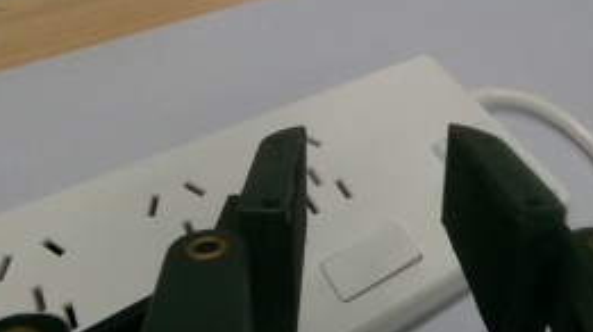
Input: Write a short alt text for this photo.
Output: Dark gripper fingers are held over a white power strip on a pale surface.
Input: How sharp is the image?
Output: Somewhat soft and slightly blurry
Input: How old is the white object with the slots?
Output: The photo doesn't show how old it is, so I can't tell.
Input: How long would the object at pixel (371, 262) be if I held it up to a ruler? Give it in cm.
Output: 3.0 centimetres
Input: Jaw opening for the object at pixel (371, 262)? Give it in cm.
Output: 1.3 centimetres
